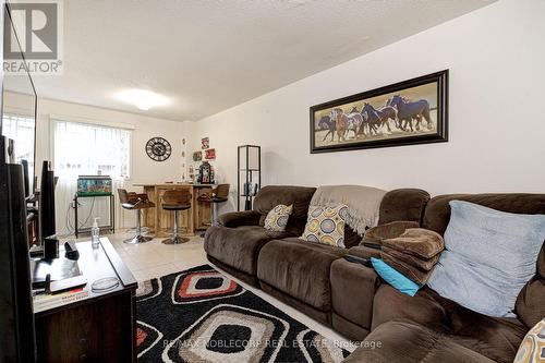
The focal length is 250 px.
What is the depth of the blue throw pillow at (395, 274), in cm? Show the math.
Edge pixels: (370, 261), (416, 293)
Physical size ≈ 30.7 cm
Size in the image = √((416 - 370)² + (293 - 261)²) = 56 px
Distance = focal length × physical size / size in the image = 250 × 30.7 / 56 = 137.1 cm
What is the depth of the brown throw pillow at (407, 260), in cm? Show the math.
Edge pixels: (381, 256), (437, 261)
Physical size ≈ 30.5 cm
Size in the image = √((437 - 381)² + (261 - 256)²) = 56 px
Distance = focal length × physical size / size in the image = 250 × 30.5 / 56 = 136.2 cm
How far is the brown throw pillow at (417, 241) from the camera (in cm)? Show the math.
Edge pixels: (385, 239), (437, 255)
Physical size ≈ 30.4 cm
Size in the image = √((437 - 385)² + (255 - 239)²) = 54 px
Distance = focal length × physical size / size in the image = 250 × 30.4 / 54 = 140.7 cm
